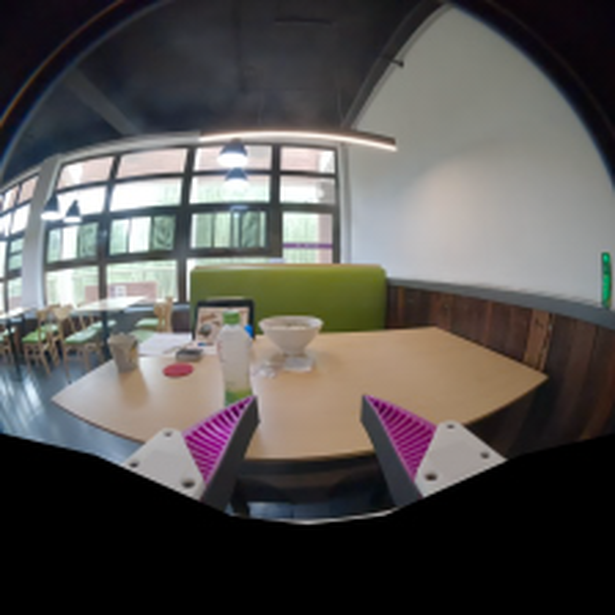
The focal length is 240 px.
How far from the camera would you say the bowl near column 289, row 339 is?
68.8 cm
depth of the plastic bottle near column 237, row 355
38.8 cm
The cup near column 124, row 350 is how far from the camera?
49.6 cm
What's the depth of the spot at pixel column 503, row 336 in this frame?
62.2 cm
